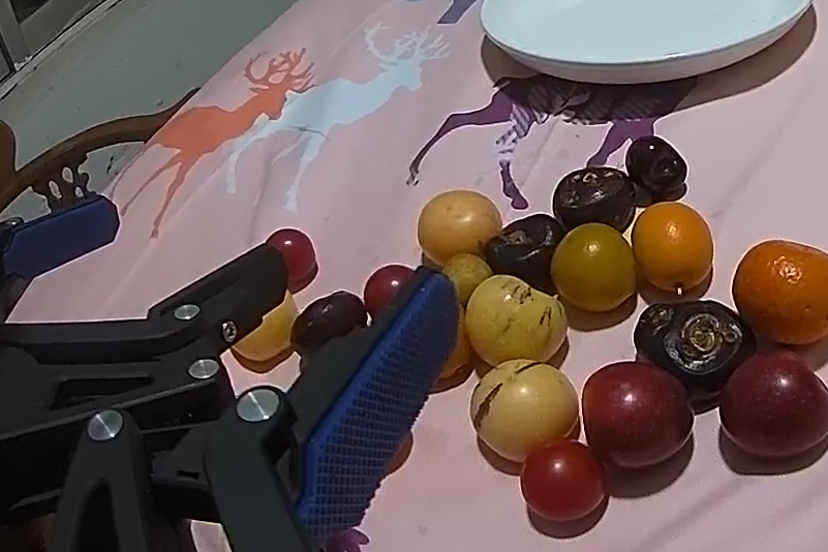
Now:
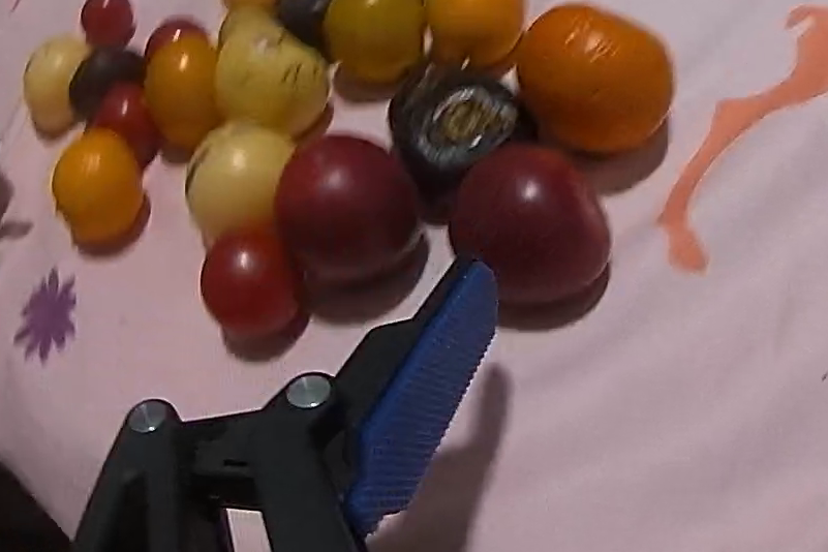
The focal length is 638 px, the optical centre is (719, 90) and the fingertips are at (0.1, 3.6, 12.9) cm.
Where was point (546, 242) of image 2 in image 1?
[803, 415]
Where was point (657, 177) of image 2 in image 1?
out of view
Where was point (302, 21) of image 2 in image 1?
[521, 266]
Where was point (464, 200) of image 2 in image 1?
[732, 396]
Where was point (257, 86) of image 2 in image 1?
[518, 332]
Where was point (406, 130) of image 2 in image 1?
[661, 350]
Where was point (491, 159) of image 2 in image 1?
[742, 364]
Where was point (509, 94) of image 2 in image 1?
[730, 313]
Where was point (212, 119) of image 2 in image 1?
[471, 357]
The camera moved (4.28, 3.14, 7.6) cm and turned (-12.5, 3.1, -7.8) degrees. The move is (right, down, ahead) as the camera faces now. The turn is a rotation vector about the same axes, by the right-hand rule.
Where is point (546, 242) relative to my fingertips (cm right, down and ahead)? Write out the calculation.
Match in image 1: (803, 415)
Lens distortion: significant, but it mostly cancels in the depth
Corrected for the turn = (803, 415) rotated by (12.5, -3.1, 7.8) degrees = (731, 260)
Shift in x = 731 − 546 = 185 px
Pixels from centre = 731 − 719 = 12 px
Depth = (focal length × move right − pixels from centre × move ahead) ÷ shift = (638 × 4.28 − 12 × 7.6) ÷ 185 = (2730.64 − 91.2) ÷ 185 = 2639.44 ÷ 185 = 14.3 cm
Right of the camera ≈ -4.1 cm
Down from the camera ≈ 3.6 cm
Offset = (right, down, depth) − fingertips = (-4.1, 3.6, 14.3) − (0.1, 3.6, 12.9) = (-4.2, 0.0, 1.4) cm
Between the fingers? maybe
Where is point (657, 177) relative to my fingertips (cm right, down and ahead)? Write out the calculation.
Match in image 1: out of view, so can't triangulate
Depth by eye ≈ 17.9 cm
Right of the camera = (x − centre x) × depth ÷ focal length = (657 − 719) × 17.9 ÷ 638 = -1.7 cm
Down from the camera = (y − centre y) × depth ÷ focal length = (177 − 90) × 17.9 ÷ 638 = 2.4 cm
Offset = (right, down, depth) − fingertips = (-1.7, 2.4, 17.9) − (0.1, 3.6, 12.9) = (-1.8, -1.2, 5.0) cm
Between the fingers? no
